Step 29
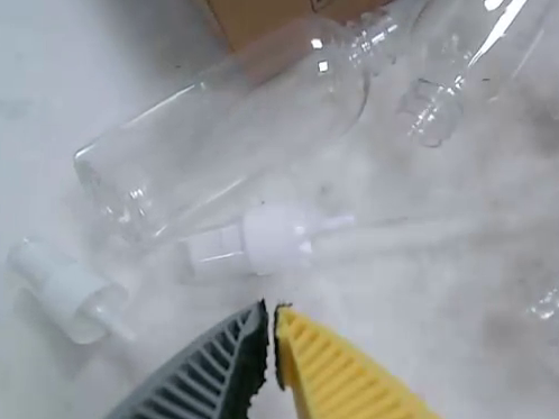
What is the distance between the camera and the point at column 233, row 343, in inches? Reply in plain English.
4.4 in.
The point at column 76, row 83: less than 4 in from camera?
Nope.
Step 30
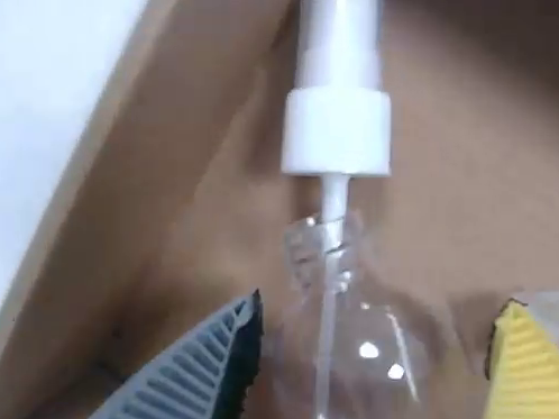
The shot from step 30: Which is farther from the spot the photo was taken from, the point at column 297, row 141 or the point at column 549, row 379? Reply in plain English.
The point at column 297, row 141 is deeper.
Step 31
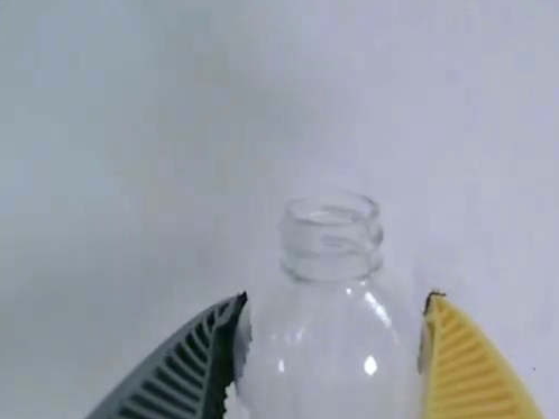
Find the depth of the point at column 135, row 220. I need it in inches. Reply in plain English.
The depth is 10.3 in.
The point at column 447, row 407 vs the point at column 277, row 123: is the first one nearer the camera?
Yep.
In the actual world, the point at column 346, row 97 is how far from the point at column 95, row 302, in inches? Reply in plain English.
I'd say 6.5 in.
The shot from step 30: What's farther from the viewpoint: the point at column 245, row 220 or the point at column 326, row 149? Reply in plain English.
Farther: the point at column 245, row 220
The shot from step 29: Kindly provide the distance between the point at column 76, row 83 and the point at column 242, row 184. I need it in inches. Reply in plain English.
~4.2 in
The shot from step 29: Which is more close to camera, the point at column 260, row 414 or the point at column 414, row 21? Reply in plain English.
Closer: the point at column 260, row 414
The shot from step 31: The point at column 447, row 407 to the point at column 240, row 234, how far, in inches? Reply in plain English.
6.9 in or so.
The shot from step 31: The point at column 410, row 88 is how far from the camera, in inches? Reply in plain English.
About 10.5 in.
